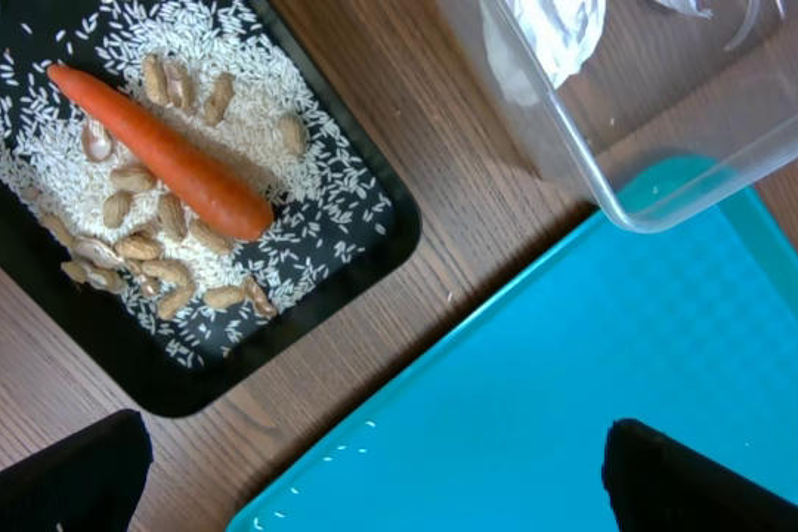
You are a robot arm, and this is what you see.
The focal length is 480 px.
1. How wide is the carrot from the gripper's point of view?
My estimate is 2.3 centimeters.
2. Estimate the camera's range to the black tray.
It's roughly 28.1 centimeters from the lens.
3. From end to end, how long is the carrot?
around 12.6 centimeters
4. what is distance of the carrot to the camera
Roughly 24.5 centimeters.
